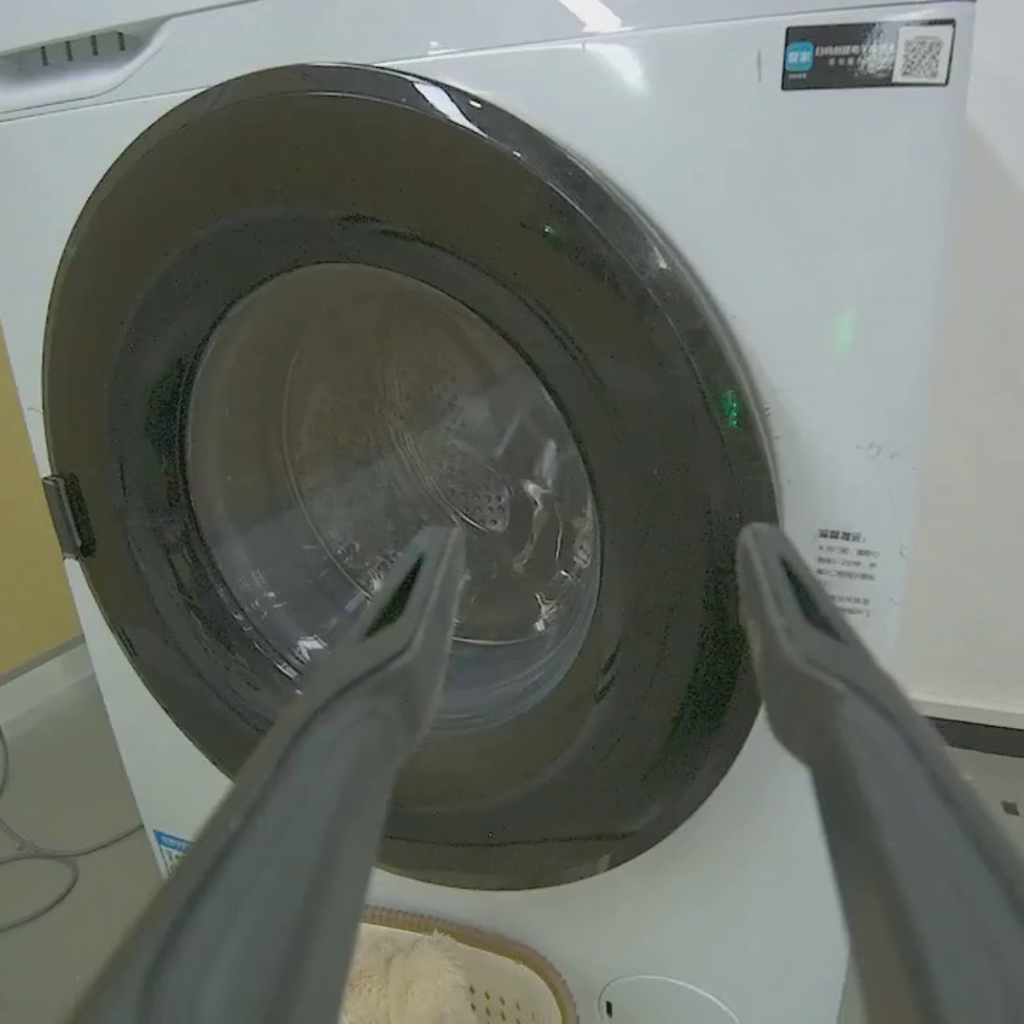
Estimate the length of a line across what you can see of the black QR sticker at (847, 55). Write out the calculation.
Physical size ~ 6.6 cm
Edges: (784, 57), (951, 52)
Size in the image = sqrt((951 - 784)**2 + (57 - 52)**2) = 167 px
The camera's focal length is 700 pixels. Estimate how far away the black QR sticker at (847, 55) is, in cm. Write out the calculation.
Depth = focal length * physical size / size in the image = 700 * 6.6 / 167 = 27.7 cm
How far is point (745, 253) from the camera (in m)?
0.32
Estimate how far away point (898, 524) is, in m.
0.34
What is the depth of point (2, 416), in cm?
97.1
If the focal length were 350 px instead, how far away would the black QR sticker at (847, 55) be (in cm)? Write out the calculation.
Depth = focal length * physical size / size in the image = 350 * 6.6 / 167 = 13.8 cm
